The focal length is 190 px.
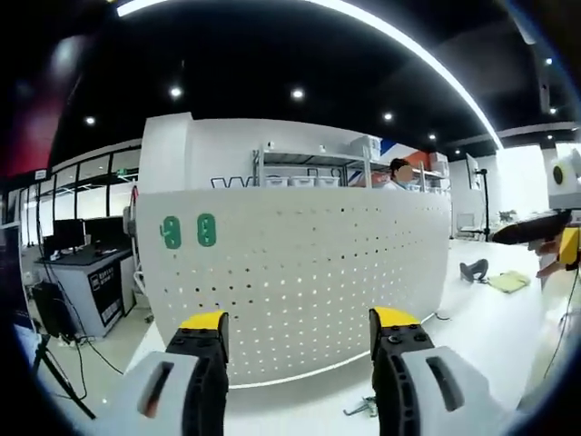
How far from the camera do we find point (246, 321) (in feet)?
0.861

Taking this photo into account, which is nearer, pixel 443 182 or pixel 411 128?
pixel 411 128

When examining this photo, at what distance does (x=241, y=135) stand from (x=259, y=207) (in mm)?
2718

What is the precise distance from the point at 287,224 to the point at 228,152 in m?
2.623

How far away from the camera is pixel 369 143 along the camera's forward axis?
2.625 metres

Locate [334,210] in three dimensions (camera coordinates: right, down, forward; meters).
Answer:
(0.062, -0.019, 0.300)

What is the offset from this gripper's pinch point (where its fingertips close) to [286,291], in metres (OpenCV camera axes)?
(-0.011, 0.055, 0.156)

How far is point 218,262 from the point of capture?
0.813 feet

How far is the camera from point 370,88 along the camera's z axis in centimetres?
220.9

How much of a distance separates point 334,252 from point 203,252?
199mm

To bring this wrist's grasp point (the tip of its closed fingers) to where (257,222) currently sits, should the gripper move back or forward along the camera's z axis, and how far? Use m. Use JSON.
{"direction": "forward", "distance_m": 0.138}

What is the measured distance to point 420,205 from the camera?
37.4 cm

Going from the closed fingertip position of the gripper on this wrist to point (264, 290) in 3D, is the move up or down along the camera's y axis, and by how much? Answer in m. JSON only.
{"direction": "down", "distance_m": 0.050}

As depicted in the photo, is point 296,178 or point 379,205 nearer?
point 379,205

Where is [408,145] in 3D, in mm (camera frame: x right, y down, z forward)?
(2727, -1835, 3765)

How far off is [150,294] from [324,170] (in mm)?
3018

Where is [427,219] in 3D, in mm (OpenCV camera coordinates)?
(317, -7, 384)

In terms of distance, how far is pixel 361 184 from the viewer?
9.681ft

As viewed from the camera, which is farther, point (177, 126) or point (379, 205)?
point (177, 126)

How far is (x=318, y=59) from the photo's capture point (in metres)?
1.759

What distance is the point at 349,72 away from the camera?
1.933m

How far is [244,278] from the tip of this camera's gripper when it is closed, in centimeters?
15.6

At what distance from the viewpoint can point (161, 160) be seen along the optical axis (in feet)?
6.391

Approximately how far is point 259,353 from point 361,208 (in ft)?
1.017

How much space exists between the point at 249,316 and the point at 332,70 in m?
2.800

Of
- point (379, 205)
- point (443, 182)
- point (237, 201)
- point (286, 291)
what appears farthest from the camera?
point (443, 182)

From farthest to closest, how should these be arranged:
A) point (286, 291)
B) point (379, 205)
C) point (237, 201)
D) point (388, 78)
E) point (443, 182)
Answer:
point (443, 182) > point (388, 78) > point (379, 205) > point (286, 291) > point (237, 201)
